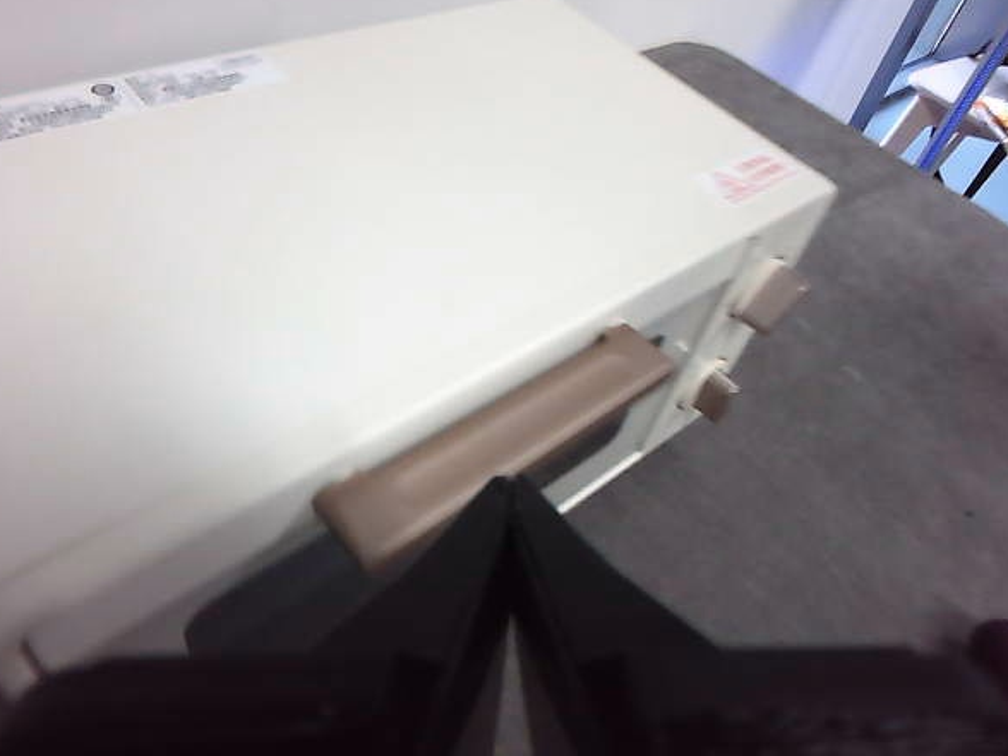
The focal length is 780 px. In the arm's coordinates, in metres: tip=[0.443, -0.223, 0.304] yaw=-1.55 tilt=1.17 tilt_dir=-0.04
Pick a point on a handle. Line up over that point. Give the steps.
Handle: pixel (386, 508)
Spot straight below the gripper: (462, 717)
Offset right in the picture ~ -0.023 m
Offset up in the picture ~ 0.059 m
Picture right, in the arm's axes = (cos(yaw), sin(yaw)) = (cos(-1.55), sin(-1.55)) = (0.021, -1.000)
Picture up, in the arm's axes = (-sin(yaw), cos(yaw)) = (1.000, 0.021)
Move = offset right * picture right + offset up * picture up = -0.023 * (0.021, -1.000) + 0.059 * (1.000, 0.021) = (0.059, 0.024) m
Target = tip + move = (0.443, -0.223) + (0.059, 0.024) = (0.502, -0.199) m
Distance to move = sqrt(0.059**2 + 0.024**2) = 0.064 m
Lined up to begin with (within 0.02 m)? 0.064 >= 0.02, so no
